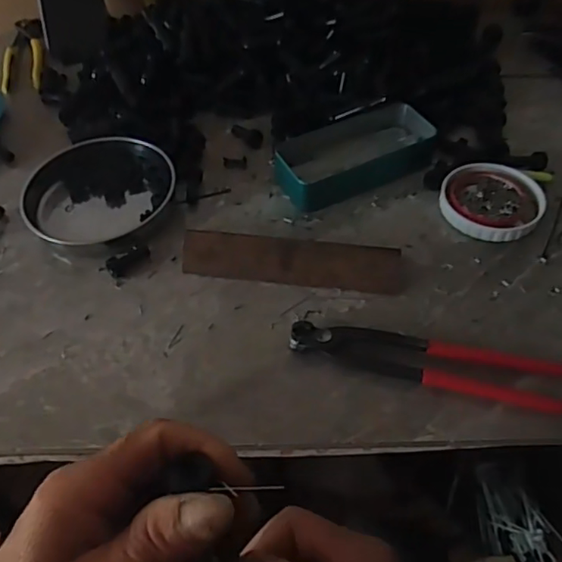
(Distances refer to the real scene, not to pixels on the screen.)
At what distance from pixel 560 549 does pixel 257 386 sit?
0.862m

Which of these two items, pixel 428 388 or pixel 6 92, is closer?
pixel 428 388

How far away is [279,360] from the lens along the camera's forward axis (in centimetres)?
44.1

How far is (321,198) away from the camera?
54.3cm

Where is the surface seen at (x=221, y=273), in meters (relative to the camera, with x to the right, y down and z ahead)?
(-0.051, -0.006, 0.498)

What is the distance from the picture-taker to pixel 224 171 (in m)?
0.588

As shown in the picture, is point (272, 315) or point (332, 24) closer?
point (272, 315)

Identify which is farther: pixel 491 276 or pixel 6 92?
pixel 6 92

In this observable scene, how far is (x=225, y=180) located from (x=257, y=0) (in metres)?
0.277

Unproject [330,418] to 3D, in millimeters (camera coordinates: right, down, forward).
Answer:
(35, 98, 415)

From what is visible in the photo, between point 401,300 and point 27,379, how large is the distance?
0.990 ft

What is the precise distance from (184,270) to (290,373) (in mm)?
139

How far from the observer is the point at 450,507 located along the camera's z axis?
113.2cm

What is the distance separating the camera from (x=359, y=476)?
1.086 metres

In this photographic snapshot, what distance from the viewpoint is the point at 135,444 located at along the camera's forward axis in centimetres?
22.6

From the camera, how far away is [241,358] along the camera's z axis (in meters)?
0.445

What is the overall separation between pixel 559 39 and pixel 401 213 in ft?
1.268

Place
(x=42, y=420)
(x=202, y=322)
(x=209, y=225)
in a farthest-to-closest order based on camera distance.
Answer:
(x=209, y=225) > (x=202, y=322) > (x=42, y=420)

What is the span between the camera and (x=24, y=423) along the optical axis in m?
0.416

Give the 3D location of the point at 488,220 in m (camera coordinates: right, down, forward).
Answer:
(0.187, -0.055, 0.530)

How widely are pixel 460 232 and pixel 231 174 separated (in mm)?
229

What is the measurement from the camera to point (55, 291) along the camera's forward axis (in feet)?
1.621

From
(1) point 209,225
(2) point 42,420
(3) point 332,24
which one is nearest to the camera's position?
(2) point 42,420
